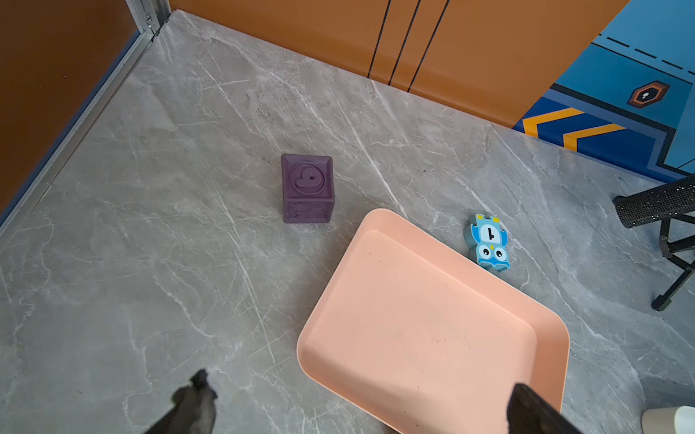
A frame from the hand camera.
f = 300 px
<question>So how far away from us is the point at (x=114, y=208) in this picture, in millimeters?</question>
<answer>approx. 333 millimeters</answer>
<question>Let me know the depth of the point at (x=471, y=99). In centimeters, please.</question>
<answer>approx. 50.5 centimeters</answer>
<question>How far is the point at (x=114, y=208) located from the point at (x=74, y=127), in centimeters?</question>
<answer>approx. 15.3 centimeters</answer>
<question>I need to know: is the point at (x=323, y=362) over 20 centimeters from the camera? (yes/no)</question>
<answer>yes</answer>
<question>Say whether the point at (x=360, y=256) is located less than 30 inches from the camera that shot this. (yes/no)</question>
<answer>yes</answer>
